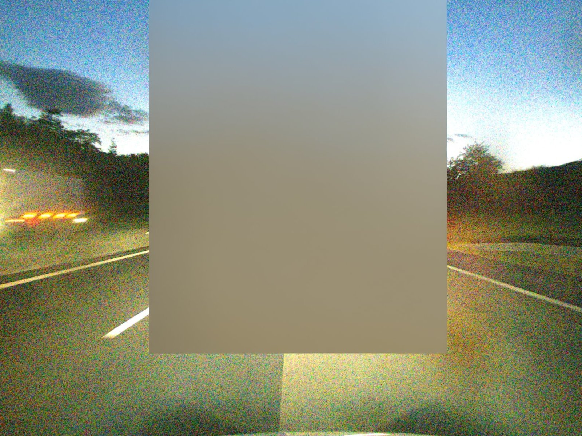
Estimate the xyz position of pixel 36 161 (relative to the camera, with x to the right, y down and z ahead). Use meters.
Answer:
(-28.96, -6.14, 67.63)

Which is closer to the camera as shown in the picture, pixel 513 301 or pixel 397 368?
pixel 397 368

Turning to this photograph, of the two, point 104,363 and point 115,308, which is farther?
point 115,308

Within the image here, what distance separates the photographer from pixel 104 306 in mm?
9832

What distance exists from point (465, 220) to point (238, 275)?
104 feet

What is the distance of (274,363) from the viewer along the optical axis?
622 cm

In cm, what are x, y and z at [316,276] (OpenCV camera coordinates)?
(65, 145, 1521)

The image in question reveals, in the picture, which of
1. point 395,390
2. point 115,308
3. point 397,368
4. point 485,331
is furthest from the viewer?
point 115,308

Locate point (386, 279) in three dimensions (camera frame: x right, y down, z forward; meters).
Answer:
(2.38, 1.47, 14.54)

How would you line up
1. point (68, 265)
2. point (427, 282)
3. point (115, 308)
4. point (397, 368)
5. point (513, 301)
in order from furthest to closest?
point (68, 265) > point (427, 282) > point (513, 301) > point (115, 308) > point (397, 368)

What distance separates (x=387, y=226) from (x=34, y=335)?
34.7ft

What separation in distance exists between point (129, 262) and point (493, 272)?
1108 centimetres

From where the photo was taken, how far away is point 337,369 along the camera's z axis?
6.00 meters

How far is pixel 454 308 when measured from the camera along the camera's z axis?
10.0 meters

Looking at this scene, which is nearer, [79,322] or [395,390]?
[395,390]

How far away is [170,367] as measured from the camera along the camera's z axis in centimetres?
594

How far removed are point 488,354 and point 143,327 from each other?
4.49 meters

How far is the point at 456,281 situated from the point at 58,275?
388 inches

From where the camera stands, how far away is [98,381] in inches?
216

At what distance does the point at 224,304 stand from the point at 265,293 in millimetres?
1645

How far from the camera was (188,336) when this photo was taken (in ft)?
25.0

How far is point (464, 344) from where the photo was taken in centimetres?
729

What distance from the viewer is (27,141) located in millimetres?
67241
